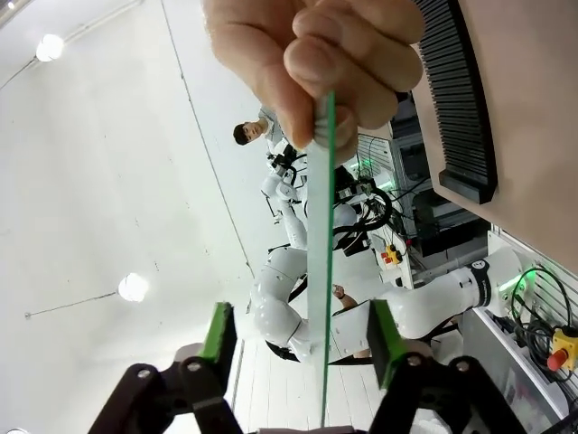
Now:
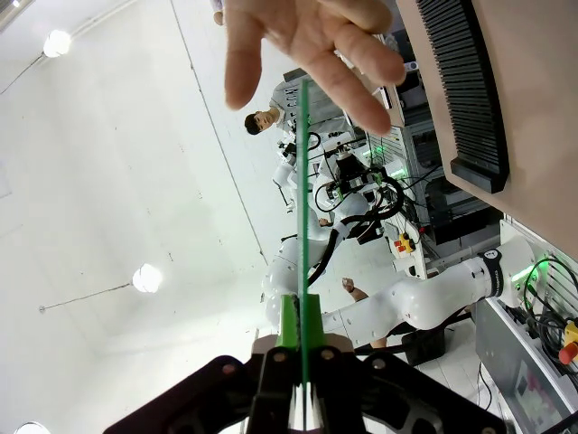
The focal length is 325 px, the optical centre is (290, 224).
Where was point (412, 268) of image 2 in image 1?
[398, 279]
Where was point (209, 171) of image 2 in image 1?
[196, 181]
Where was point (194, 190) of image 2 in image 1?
[182, 200]
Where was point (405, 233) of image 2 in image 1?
[391, 245]
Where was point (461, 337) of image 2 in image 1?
[447, 348]
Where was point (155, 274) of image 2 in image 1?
[141, 283]
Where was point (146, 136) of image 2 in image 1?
[135, 144]
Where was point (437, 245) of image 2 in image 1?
[424, 257]
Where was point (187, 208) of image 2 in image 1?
[174, 218]
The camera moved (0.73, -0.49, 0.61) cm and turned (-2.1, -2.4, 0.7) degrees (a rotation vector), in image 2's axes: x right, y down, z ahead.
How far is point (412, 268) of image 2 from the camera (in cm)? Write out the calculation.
Same point in image 1: (398, 279)
Lens distortion: too large to triangulate
Depth by eye ≈ 212.0 cm
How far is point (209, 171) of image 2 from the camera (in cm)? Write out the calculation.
Same point in image 1: (196, 181)
Lens distortion: small
Without the rotation = (196, 181) rotated by (2.1, 2.4, -0.7) degrees = (210, 170)
Disparity in x = 210 − 209 = 1 px, too small to triangulate
Depth by eye ≈ 511.8 cm
